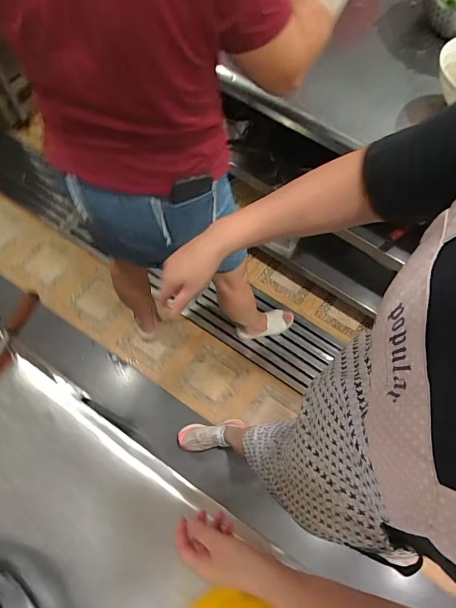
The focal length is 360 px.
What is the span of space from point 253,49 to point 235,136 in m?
0.63

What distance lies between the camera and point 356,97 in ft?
3.05

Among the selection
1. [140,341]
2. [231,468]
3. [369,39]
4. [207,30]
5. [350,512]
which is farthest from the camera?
[140,341]

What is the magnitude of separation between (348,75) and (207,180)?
1.615 feet

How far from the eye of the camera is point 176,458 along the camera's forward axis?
4.113ft

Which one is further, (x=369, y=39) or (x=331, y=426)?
(x=369, y=39)

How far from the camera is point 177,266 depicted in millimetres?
530

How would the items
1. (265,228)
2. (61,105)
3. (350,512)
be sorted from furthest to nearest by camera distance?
(61,105)
(265,228)
(350,512)

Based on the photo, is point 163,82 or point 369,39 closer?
point 163,82

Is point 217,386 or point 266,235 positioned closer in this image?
point 266,235

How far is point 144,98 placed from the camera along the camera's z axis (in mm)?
618

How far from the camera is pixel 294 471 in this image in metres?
0.51

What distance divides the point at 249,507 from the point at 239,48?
1204 millimetres

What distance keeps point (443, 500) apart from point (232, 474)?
120.0cm

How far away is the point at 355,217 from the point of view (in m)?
0.46

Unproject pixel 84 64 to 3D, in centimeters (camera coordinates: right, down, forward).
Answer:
(-19.5, -31.5, 58.7)

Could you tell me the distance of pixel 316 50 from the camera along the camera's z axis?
2.231 feet

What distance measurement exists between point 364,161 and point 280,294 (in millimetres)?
1119

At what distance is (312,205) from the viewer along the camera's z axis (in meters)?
0.47

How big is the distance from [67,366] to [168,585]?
103.0cm

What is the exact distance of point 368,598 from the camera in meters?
0.32

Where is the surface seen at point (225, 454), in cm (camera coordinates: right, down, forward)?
(-0.7, 58.0, 130.0)

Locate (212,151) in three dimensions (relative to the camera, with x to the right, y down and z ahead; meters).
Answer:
(-0.025, -0.266, 0.740)
